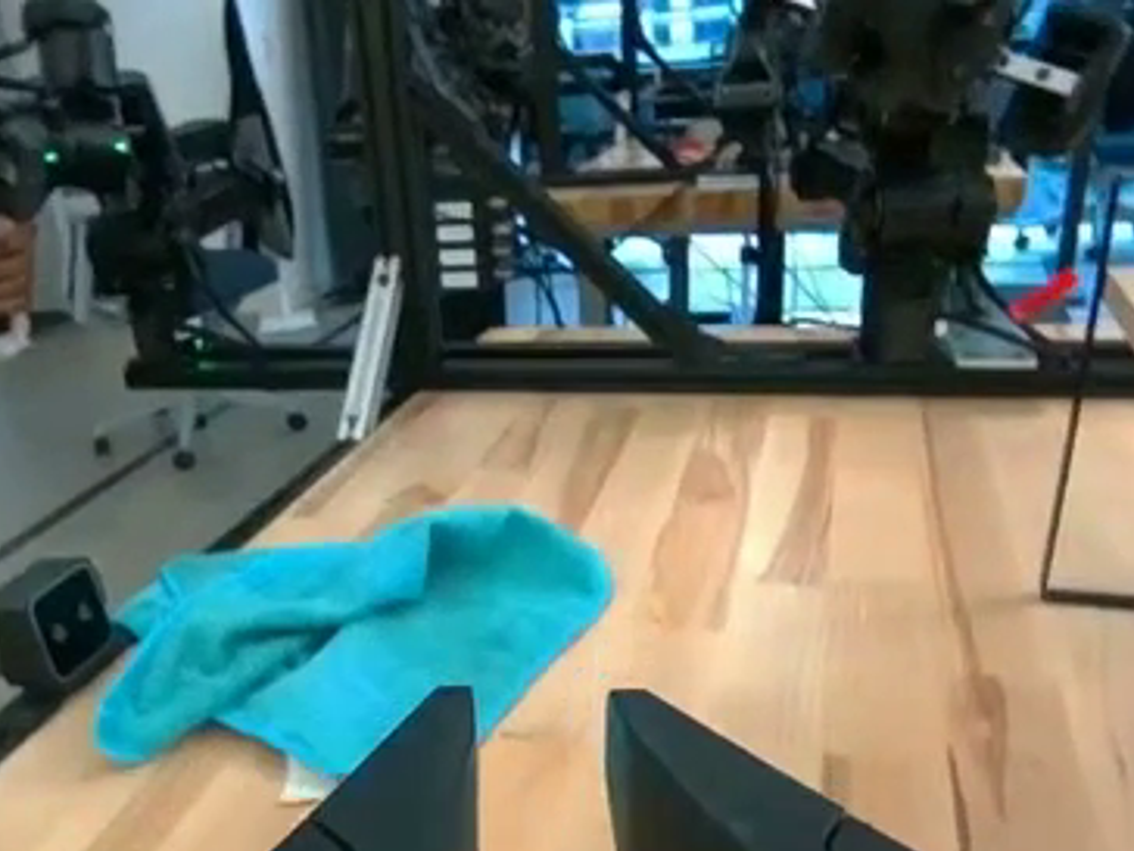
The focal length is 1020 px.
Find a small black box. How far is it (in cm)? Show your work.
Pixel: (48, 618)
Opposite edges: (31, 567), (72, 688)
Apparent span = sqrt((72 - 31)^2 + (688 - 567)^2) = 128 px
True span: about 5.6 cm
Depth = focal length * true span / apparent span = 1020 * 5.6 / 128 = 44.6 cm
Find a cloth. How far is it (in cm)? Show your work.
Pixel: (303, 637)
Opposite edges: (109, 694), (608, 603)
Apparent span = sqrt((608 - 109)^2 + (694 - 603)^2) = 507 px
True span: about 22.7 cm
Depth = focal length * true span / apparent span = 1020 * 22.7 / 507 = 45.7 cm
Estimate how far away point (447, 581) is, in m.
0.495
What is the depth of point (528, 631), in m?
0.463
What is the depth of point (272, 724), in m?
0.408
